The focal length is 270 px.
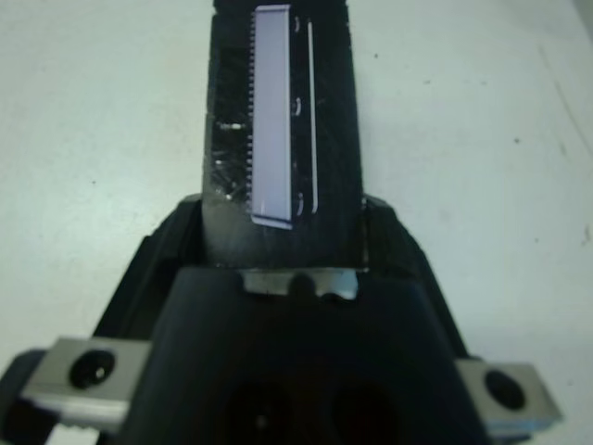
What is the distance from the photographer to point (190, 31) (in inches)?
5.83

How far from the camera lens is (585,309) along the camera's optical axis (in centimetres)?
15.6

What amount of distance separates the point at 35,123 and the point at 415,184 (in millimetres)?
187

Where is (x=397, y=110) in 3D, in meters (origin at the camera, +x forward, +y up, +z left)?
(0.162, 0.067, -0.068)

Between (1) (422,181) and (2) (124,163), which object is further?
(1) (422,181)

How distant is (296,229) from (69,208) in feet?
0.318

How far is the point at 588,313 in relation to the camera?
156mm

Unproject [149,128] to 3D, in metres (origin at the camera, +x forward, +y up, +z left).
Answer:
(0.129, 0.045, 0.063)

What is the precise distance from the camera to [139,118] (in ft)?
0.422

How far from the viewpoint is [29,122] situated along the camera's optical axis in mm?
116

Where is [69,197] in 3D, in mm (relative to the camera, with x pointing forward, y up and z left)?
(114, 12, 90)

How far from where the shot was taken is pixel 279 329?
49 mm

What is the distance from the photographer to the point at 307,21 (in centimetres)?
11.2

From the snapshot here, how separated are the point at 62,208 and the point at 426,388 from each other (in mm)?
138

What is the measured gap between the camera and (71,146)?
119 millimetres

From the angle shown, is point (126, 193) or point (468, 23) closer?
point (126, 193)

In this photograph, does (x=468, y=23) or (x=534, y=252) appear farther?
(x=468, y=23)

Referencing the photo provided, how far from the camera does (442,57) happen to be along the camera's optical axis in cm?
18.2

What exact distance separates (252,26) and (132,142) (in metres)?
0.073

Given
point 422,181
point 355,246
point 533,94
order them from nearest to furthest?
1. point 355,246
2. point 422,181
3. point 533,94

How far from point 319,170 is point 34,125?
0.125 metres

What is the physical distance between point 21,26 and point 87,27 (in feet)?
0.102

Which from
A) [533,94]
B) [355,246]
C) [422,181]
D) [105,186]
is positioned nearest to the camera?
[355,246]
